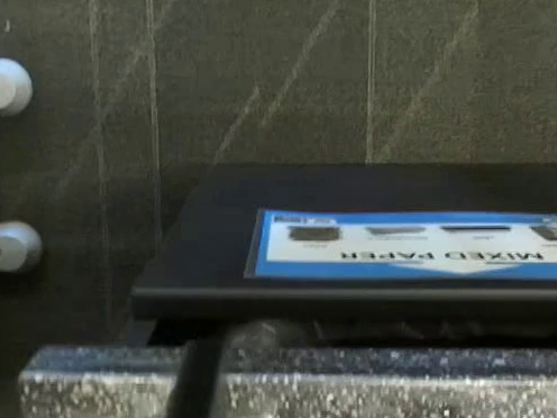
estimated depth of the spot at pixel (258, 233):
68 cm
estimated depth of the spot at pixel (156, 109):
119 cm
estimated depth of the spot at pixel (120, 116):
119 cm
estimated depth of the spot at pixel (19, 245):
118 cm
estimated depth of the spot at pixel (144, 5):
116 cm
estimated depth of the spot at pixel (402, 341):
54 cm
